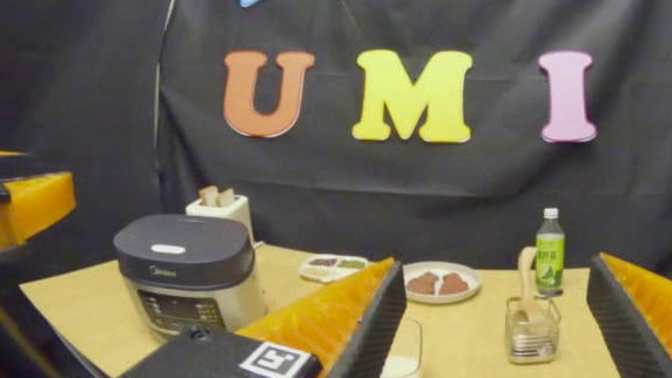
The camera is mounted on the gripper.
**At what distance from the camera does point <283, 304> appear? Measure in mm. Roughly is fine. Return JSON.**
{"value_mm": 748}

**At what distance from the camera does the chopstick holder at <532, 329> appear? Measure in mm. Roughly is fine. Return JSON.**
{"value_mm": 458}

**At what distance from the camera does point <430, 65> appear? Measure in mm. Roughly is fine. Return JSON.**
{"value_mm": 1053}

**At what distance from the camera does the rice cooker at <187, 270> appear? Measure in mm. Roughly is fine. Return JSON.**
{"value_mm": 465}

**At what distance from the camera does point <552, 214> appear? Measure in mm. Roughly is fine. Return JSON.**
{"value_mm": 695}

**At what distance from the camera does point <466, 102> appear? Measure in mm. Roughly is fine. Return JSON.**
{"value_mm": 1028}

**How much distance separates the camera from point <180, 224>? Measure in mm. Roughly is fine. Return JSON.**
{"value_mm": 629}

